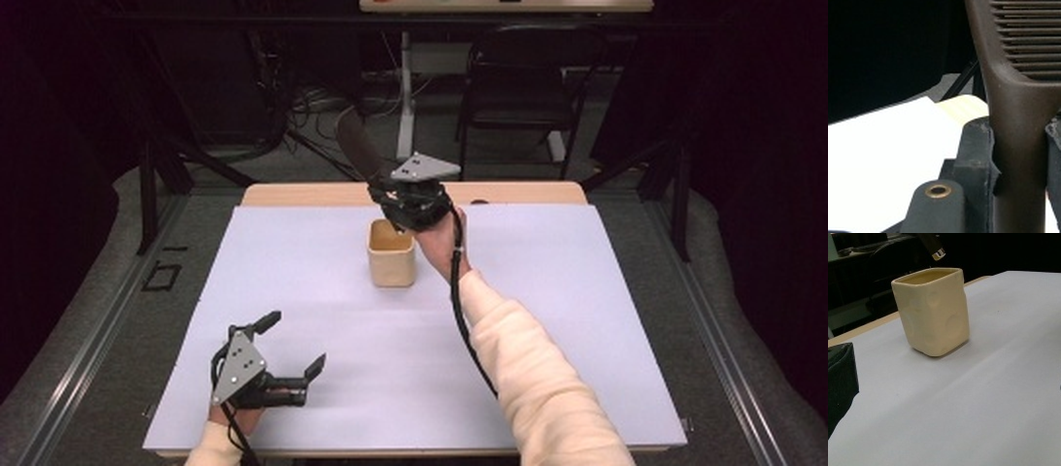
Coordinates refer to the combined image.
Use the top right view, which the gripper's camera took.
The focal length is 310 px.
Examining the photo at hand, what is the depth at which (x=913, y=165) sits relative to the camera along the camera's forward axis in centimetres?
39.9

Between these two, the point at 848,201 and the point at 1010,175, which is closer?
the point at 1010,175

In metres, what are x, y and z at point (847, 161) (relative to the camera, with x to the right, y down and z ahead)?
(-0.118, 0.057, 0.403)

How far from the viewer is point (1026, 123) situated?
7.8cm

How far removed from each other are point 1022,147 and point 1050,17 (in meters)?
0.034

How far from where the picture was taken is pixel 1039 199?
8.3cm

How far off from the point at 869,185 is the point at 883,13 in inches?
23.48

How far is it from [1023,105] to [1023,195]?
2.5cm

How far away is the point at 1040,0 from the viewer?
0.246 feet

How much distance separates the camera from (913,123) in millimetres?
472

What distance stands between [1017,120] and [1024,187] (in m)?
0.019

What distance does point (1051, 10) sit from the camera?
0.075m

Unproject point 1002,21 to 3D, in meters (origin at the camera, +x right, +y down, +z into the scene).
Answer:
(0.015, -0.024, 0.077)

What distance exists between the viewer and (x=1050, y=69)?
0.077 meters

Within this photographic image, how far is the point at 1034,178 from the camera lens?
8.2 centimetres

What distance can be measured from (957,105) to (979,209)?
0.465 meters

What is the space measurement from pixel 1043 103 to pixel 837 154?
1.234ft

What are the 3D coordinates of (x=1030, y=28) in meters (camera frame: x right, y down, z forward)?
(0.022, -0.022, 0.076)

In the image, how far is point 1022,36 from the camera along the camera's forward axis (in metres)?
0.077
